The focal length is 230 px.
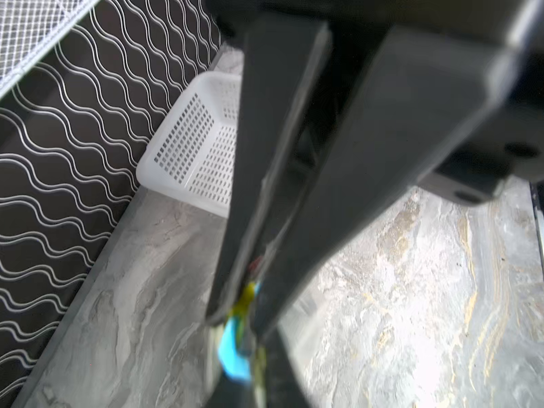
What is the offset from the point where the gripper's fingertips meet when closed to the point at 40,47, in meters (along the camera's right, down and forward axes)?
(-0.207, -0.179, 0.093)

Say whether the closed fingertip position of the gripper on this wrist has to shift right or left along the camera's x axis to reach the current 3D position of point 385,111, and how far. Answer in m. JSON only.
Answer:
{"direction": "right", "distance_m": 0.026}

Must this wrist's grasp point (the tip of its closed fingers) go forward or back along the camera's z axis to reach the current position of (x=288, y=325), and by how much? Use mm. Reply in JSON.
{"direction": "forward", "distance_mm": 274}

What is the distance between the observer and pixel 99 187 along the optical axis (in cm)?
42.8

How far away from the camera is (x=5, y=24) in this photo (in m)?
0.17

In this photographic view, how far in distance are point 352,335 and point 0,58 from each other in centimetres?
49.0

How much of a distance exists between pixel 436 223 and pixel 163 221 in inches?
19.87

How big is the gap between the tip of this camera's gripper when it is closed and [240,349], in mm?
29

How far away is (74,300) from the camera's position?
424mm

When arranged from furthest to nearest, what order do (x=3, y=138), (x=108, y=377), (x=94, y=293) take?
1. (x=94, y=293)
2. (x=108, y=377)
3. (x=3, y=138)

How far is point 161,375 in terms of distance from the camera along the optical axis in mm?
356

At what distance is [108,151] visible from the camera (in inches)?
16.79

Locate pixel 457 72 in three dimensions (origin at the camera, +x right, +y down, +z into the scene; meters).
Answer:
(0.029, -0.019, 0.036)

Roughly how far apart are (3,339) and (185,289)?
27.3 cm

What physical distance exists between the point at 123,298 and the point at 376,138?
0.49 meters

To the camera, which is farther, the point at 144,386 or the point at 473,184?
the point at 144,386

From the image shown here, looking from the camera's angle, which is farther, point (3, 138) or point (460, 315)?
point (460, 315)

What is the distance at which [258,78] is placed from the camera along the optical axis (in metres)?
0.05

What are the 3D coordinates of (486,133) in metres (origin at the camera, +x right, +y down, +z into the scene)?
(0.056, -0.017, 0.062)

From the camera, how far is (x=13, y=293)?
338mm

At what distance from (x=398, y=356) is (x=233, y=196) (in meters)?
0.40

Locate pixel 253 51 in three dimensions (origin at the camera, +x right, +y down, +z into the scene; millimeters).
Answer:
(-5, -34, 52)

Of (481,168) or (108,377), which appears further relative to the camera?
(108,377)

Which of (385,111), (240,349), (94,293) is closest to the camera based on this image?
(385,111)

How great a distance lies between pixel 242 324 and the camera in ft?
0.23

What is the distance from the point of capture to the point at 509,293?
366mm

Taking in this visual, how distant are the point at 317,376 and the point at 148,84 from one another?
0.59 metres
